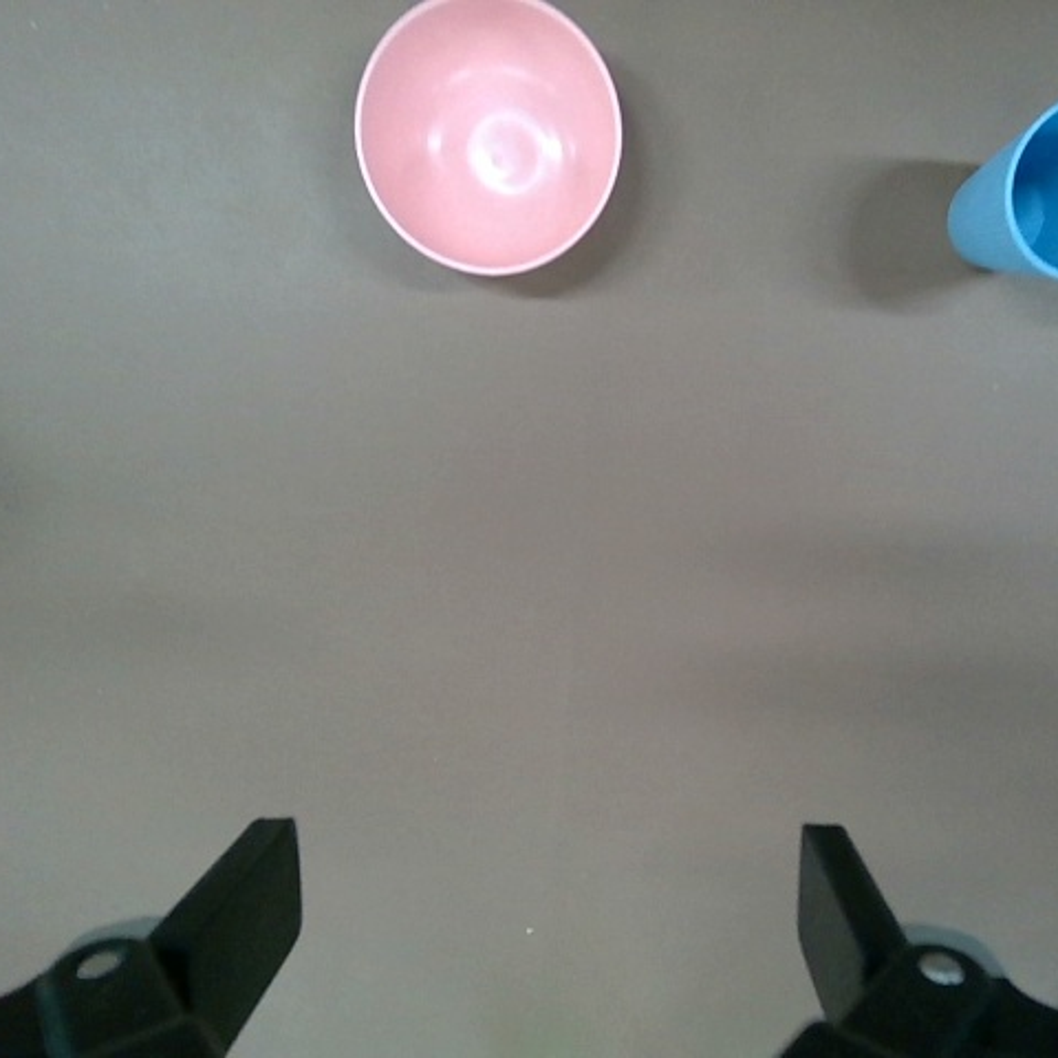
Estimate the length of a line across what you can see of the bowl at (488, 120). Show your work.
Actual size ≈ 13.5 cm
Opposite edges: (355, 137), (620, 137)
Apparent size = 620 - 355 = 265 px
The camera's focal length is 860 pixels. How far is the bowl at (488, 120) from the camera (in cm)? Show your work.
Distance from the camera = focal length · actual size / apparent size = 860 · 13.5 / 265 = 43.8 cm
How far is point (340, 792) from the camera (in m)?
0.574
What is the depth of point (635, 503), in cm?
52.8
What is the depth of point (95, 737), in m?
0.566
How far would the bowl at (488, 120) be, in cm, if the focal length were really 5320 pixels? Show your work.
Distance from the camera = focal length · actual size / apparent size = 5320 · 13.5 / 265 = 271.0 cm
